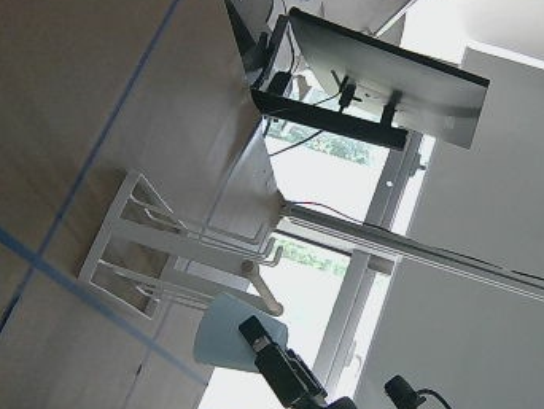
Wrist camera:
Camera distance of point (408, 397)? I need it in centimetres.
About 75.7 centimetres
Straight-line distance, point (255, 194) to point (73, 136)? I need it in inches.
About 26.3 inches
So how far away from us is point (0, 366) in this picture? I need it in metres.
About 0.722 metres
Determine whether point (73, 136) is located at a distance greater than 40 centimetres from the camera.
Yes
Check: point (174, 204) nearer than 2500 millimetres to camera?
Yes
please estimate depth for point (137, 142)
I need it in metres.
About 0.844 metres
